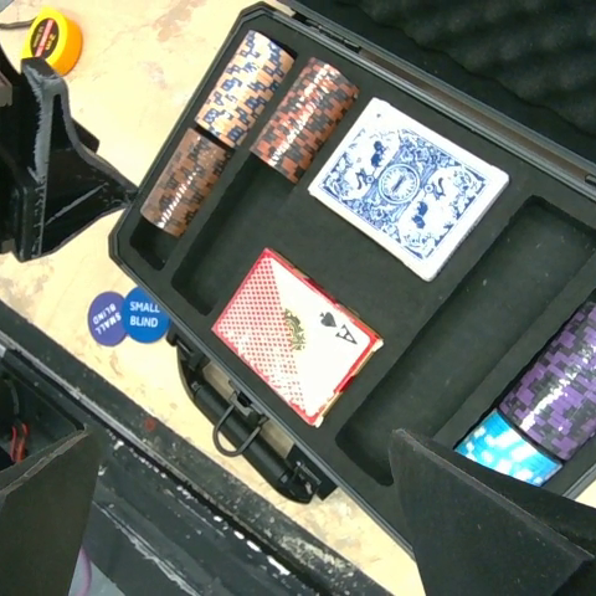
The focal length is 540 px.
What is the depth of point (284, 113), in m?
0.325
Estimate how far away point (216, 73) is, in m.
0.375
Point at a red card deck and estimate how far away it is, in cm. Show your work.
Position in the image: (292, 334)
Endpoints: (236, 292), (348, 383)
Size in pixels = sqrt((348 - 236)^2 + (383 - 292)^2) = 144 px
True size: about 9.0 cm
Depth = focal length * true size / size in pixels = 540 * 9.0 / 144 = 33.8 cm
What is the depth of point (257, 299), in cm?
33.6
